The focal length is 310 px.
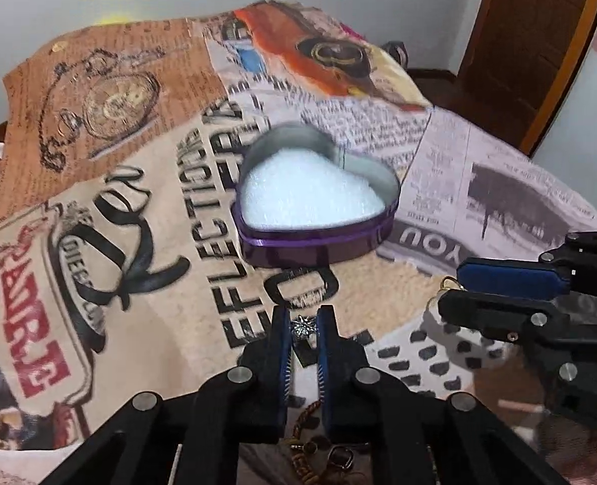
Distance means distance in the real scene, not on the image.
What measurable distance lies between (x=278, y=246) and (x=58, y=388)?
6.11 inches

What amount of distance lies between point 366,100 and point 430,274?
212mm

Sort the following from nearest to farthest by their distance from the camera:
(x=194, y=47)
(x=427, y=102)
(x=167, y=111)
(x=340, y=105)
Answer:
(x=340, y=105) < (x=167, y=111) < (x=194, y=47) < (x=427, y=102)

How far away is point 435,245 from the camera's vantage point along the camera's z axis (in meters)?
0.18

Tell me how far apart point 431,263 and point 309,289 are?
7.5 cm

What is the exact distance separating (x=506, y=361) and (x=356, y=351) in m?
0.10

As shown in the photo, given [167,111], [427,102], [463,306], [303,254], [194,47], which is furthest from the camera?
[427,102]

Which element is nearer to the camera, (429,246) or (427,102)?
(429,246)

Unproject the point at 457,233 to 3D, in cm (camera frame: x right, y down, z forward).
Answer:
(10.7, -0.6, 18.9)

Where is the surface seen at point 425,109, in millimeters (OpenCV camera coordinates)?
(138, -145, 297)

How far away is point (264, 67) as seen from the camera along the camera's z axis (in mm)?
468

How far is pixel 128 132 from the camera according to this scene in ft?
1.17

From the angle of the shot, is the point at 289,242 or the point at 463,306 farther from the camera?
the point at 289,242

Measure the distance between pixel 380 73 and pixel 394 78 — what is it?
3.0 centimetres

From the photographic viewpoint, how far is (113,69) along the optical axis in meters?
0.38

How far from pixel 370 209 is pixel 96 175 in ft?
1.09

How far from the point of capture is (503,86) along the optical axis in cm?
140.9

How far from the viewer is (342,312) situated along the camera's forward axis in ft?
0.52

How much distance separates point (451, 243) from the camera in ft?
0.60

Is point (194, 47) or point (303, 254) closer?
point (303, 254)

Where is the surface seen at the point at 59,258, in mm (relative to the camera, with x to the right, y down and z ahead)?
(-161, 12, 163)

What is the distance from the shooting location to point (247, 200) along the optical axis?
0.563 feet

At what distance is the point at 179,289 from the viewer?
151mm
